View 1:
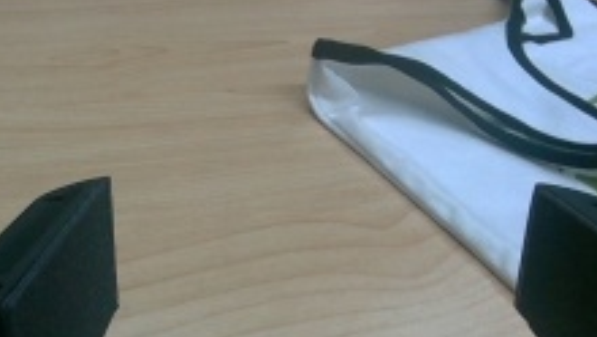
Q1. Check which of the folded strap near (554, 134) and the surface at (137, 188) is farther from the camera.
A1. folded strap near (554, 134)

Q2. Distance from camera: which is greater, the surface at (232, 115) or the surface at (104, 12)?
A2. surface at (104, 12)

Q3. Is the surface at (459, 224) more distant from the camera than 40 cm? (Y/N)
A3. N

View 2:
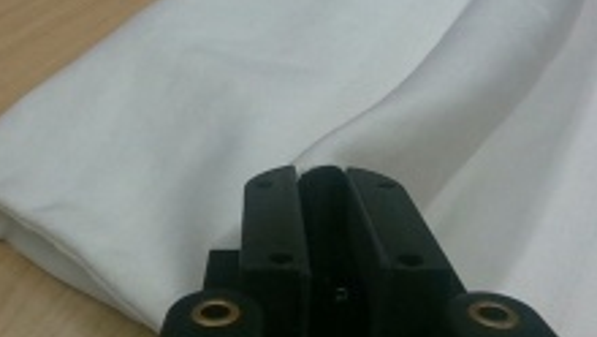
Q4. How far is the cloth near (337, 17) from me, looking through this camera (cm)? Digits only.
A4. 22.7

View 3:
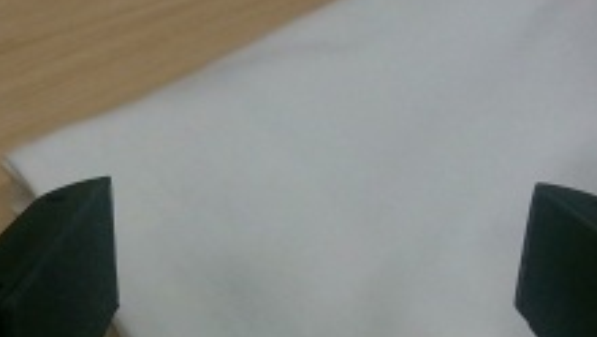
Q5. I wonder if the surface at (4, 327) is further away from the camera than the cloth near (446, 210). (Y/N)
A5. N

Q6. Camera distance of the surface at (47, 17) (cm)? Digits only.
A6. 25.0

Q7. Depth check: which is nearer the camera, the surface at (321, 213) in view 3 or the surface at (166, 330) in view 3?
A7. surface at (166, 330) in view 3

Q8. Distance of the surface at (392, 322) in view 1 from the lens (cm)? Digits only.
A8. 18.4

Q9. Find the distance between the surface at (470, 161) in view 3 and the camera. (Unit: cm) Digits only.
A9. 21.7

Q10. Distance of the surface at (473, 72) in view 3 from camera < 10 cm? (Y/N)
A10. N

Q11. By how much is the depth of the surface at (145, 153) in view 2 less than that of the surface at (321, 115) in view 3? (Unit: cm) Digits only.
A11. 3.0

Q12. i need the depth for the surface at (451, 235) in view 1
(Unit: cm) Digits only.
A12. 22.4

